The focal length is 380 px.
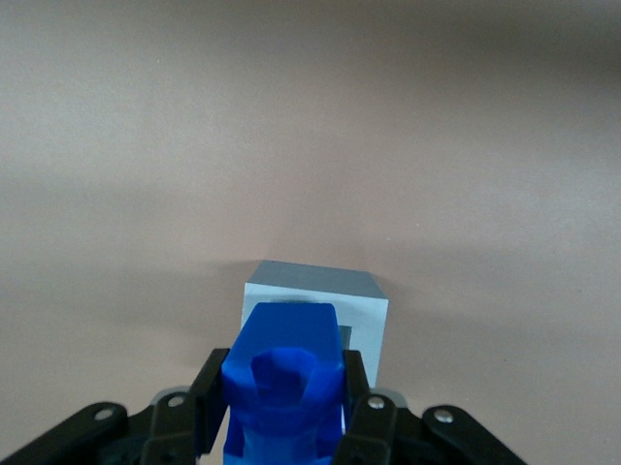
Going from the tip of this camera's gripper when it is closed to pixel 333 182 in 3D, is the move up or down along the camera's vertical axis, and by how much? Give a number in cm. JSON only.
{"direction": "up", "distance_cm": 9.4}

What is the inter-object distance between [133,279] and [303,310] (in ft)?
0.597

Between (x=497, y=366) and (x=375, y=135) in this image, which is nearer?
(x=375, y=135)

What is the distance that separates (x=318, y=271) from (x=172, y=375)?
0.511 ft

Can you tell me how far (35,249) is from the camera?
300 millimetres

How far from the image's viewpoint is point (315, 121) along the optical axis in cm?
29.5

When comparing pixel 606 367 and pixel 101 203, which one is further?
pixel 606 367

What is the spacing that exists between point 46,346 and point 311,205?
0.251 metres

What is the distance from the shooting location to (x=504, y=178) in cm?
30.4

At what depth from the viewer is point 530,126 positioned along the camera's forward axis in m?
0.300

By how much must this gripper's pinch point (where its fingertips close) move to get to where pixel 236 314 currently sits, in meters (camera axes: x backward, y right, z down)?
(-0.156, -0.056, 0.014)

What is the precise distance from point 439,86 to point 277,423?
0.889 feet

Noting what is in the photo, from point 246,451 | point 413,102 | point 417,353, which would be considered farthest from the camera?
point 417,353

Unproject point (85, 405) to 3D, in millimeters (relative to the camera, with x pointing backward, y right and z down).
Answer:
(-316, -196, 148)

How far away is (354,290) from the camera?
9.65 inches

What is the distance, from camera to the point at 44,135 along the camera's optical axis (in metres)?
0.291

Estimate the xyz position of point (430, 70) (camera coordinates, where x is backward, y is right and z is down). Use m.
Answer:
(-0.293, 0.091, -0.129)

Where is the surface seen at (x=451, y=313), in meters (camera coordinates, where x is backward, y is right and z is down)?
(-0.315, 0.116, 0.068)

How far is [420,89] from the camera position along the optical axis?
0.294 metres

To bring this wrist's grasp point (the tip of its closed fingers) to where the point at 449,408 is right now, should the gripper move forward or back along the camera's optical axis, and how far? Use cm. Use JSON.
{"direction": "back", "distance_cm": 5.5}

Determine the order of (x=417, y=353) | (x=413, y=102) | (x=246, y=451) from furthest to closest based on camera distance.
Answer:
1. (x=417, y=353)
2. (x=413, y=102)
3. (x=246, y=451)

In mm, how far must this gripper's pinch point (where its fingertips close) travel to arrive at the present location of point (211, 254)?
171

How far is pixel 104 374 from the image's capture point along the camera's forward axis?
313 mm

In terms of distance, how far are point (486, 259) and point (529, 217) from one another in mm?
49

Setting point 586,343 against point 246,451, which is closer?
point 246,451

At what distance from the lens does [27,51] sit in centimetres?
28.4

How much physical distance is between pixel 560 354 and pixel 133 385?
36.9cm
